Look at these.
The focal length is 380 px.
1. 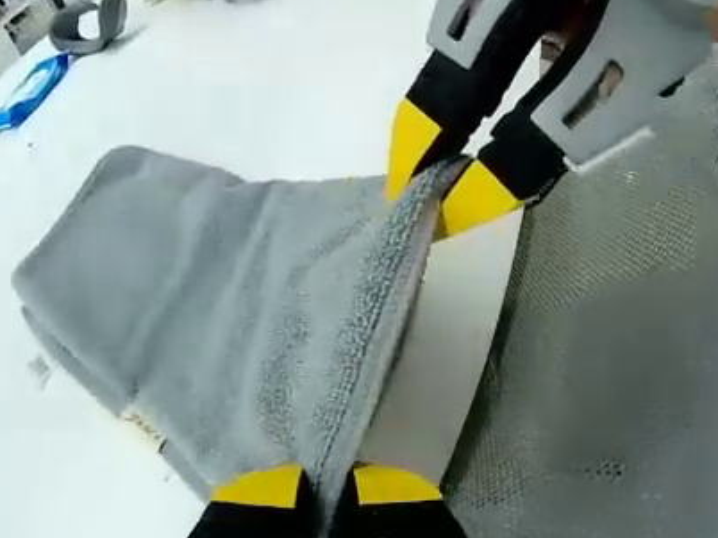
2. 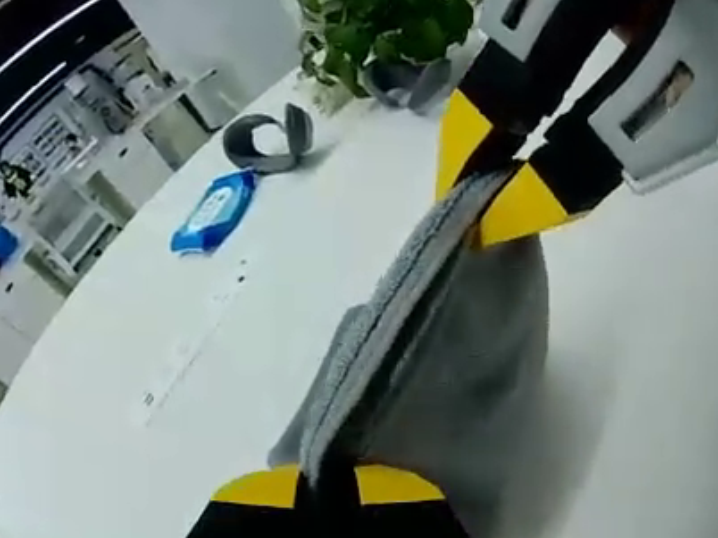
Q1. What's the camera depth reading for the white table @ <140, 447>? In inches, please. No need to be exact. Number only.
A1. 14

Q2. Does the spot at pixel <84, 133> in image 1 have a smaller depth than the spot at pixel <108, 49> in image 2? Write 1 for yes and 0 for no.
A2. 1

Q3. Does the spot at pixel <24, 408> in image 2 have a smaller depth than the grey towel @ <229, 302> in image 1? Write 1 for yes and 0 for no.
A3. 0

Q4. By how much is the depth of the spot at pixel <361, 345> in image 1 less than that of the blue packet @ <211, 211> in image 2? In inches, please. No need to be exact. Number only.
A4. 19

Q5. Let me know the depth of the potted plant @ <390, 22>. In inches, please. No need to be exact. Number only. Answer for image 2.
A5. 22

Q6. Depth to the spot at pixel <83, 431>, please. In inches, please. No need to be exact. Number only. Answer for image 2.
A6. 16

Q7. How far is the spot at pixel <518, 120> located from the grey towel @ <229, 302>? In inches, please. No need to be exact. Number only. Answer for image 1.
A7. 8

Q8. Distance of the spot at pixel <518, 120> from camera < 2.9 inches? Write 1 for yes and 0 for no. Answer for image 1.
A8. 0

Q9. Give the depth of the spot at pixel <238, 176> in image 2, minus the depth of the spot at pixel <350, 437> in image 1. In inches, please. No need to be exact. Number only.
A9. 21

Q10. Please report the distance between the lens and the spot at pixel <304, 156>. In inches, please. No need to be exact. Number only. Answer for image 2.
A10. 26

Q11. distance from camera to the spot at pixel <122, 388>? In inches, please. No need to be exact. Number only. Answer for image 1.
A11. 8

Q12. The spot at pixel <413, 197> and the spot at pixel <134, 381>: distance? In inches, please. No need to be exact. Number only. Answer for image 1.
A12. 8

